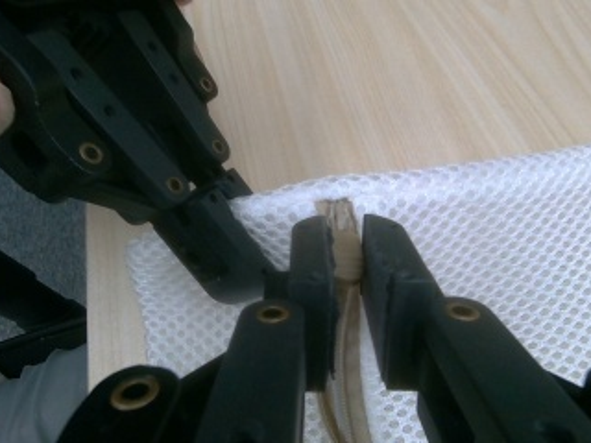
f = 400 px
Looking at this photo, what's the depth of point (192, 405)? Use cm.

5.8 cm.

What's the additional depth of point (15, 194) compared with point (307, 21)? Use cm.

77.8 cm.

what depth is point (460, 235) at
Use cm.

15.8 cm.

